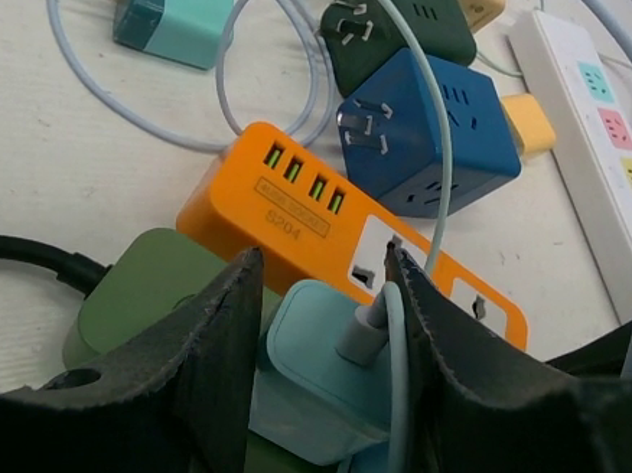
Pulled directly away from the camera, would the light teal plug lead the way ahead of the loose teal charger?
no
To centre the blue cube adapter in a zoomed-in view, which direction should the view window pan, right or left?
right
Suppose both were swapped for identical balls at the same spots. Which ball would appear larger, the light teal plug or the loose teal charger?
the light teal plug
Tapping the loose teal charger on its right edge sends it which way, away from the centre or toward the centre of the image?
away from the centre
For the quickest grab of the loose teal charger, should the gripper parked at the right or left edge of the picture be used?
left
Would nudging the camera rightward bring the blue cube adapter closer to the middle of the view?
yes
